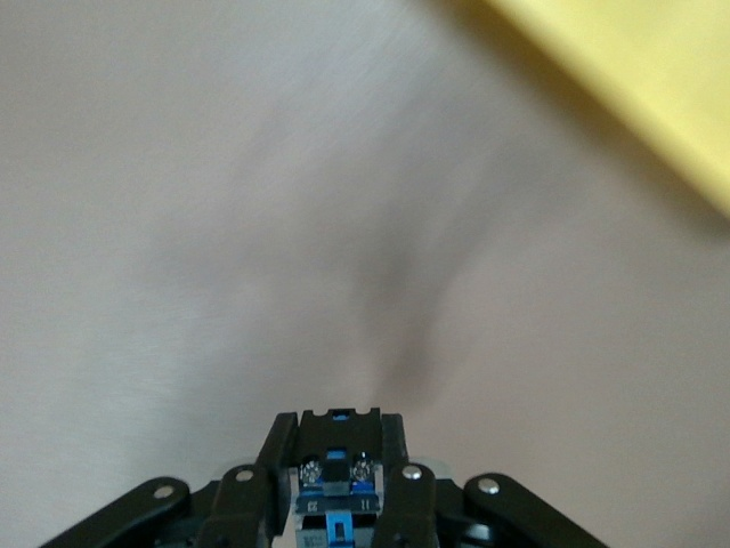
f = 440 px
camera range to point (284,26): 19.6 cm
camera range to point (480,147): 21.8 cm
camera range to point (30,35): 18.8 cm
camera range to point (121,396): 23.2 cm
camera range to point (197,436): 24.3 cm
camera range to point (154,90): 19.8 cm
